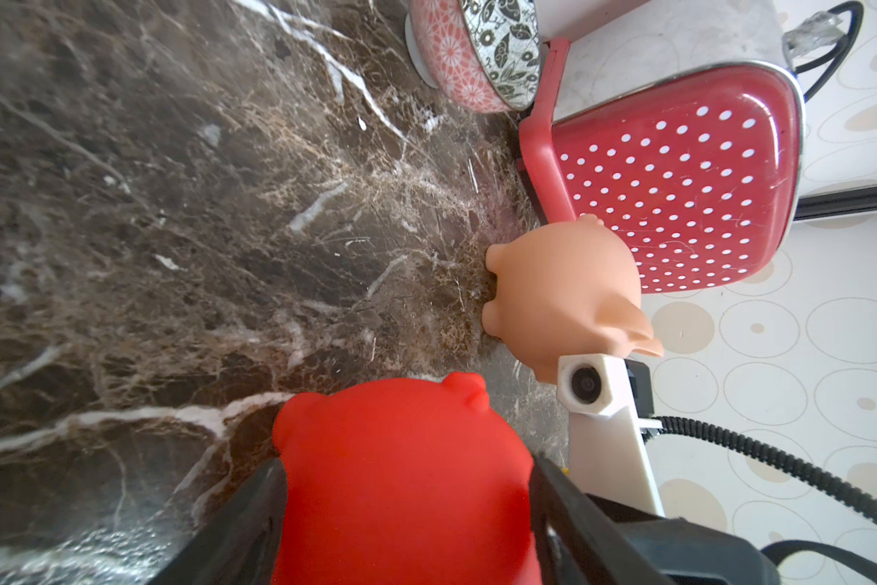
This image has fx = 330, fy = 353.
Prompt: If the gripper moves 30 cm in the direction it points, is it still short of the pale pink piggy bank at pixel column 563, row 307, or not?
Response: Nope.

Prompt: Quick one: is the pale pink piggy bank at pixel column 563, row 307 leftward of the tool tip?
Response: Nope.

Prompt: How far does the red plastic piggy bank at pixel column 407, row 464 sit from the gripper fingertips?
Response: Roughly 0.3 in.

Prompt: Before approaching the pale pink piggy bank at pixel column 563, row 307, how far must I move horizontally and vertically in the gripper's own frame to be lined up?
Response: Right by 4.3 in and down by 0.9 in.

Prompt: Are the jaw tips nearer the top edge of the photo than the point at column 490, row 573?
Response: Yep.

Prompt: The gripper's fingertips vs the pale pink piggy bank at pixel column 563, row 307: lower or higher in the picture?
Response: Lower.

